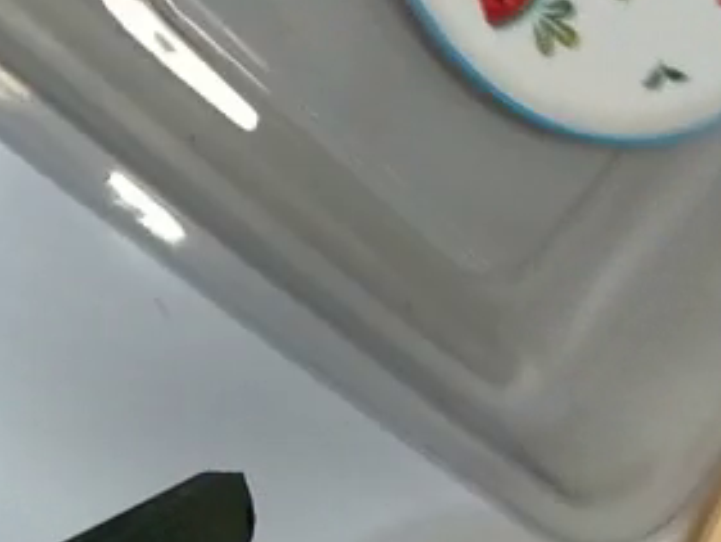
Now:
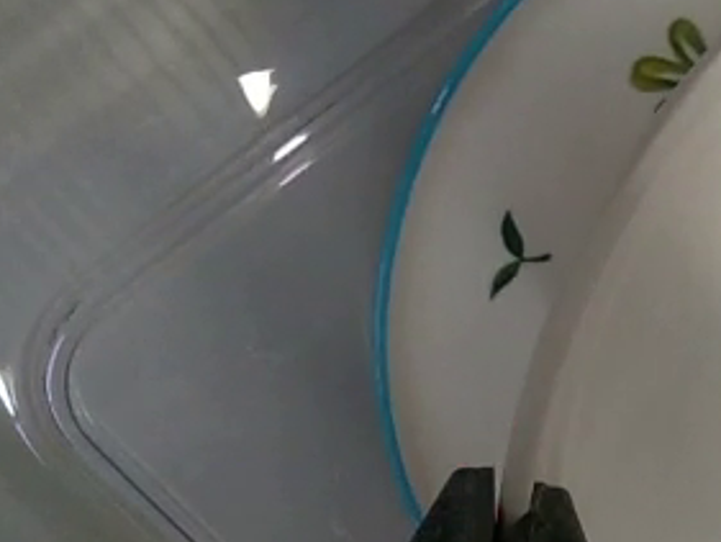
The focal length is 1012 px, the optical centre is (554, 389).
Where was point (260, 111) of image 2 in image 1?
out of view
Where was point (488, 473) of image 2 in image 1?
on the gripper
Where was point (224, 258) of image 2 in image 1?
out of view
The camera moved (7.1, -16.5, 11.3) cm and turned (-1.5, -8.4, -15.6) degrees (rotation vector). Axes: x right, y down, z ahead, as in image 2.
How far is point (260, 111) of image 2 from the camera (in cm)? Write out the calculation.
Match in image 1: out of view, so can't triangulate
Depth: about 20.4 cm
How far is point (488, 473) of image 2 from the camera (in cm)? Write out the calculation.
Match in image 1: it moves with the camera, so can't triangulate
Depth: about 14.4 cm
